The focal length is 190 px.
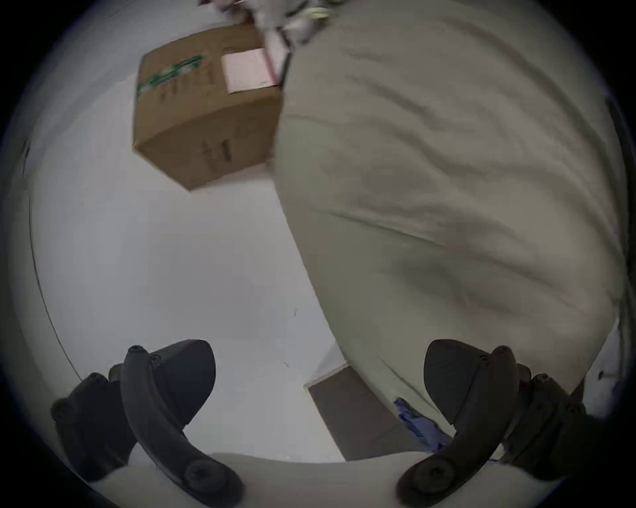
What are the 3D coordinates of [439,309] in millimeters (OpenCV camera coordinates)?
(179, 82, 232)

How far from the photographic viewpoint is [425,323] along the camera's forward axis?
0.897ft

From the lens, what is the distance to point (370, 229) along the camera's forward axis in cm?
31.6

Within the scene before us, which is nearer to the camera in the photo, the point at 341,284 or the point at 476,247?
the point at 476,247

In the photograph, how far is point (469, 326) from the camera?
0.608 ft

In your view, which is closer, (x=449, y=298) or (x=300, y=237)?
(x=449, y=298)

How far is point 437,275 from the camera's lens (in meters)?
0.216

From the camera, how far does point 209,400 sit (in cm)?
95.8

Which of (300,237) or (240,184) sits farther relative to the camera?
(240,184)

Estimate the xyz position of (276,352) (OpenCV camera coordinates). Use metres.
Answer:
(-0.272, 0.650, 1.117)

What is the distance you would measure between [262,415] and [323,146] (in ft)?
5.798

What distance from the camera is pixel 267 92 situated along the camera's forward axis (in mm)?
426

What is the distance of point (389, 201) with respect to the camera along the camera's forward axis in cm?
24.6

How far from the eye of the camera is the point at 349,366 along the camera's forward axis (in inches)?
48.26

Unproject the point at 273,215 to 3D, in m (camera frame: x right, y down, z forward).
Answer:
(-0.256, -0.224, 1.048)

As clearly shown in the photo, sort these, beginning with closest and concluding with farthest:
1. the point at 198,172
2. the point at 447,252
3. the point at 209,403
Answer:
the point at 447,252 < the point at 198,172 < the point at 209,403

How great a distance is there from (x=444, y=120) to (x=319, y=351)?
1.373 metres

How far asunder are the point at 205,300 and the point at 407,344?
1.044 metres

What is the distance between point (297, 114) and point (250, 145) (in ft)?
1.445

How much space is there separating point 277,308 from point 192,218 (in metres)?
0.730

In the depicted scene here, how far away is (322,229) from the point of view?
53.0 cm

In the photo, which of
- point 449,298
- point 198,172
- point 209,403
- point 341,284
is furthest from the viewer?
point 209,403

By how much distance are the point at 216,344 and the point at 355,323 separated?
0.899 m
